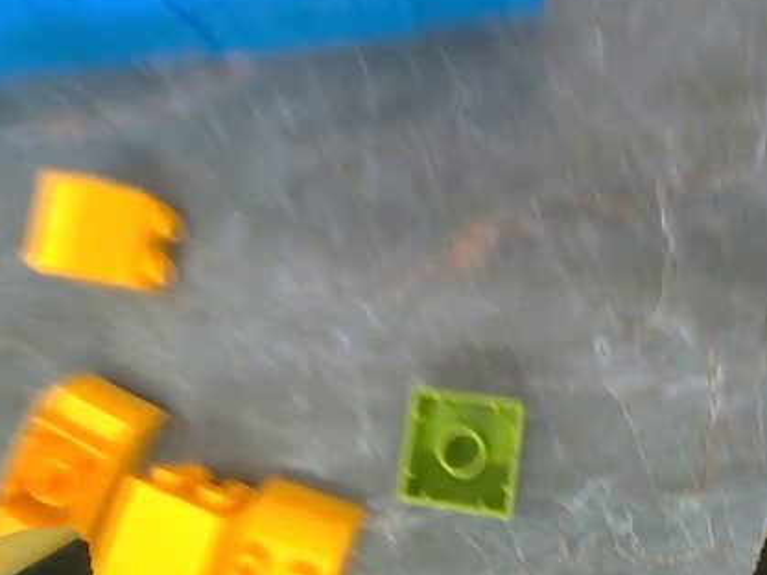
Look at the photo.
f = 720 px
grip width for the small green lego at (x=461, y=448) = 32 mm
